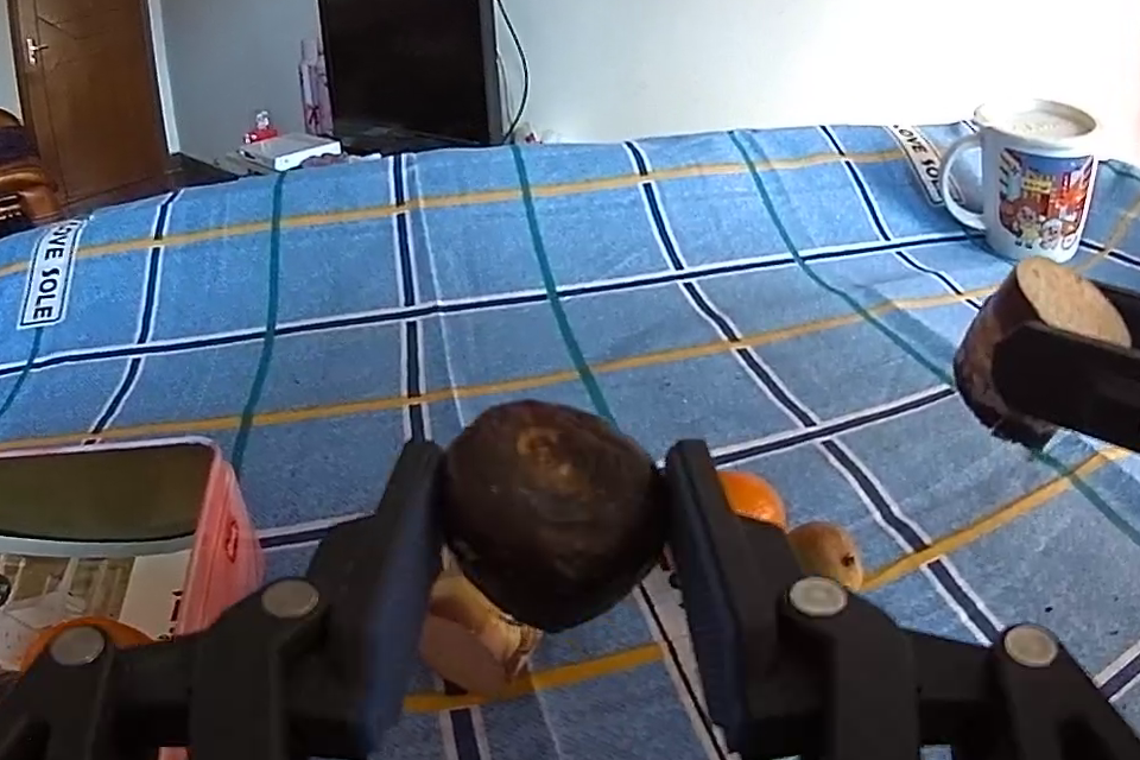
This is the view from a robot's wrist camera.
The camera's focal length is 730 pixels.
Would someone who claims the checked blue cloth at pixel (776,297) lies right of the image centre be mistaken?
no
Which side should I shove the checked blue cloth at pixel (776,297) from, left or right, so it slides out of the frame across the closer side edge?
left
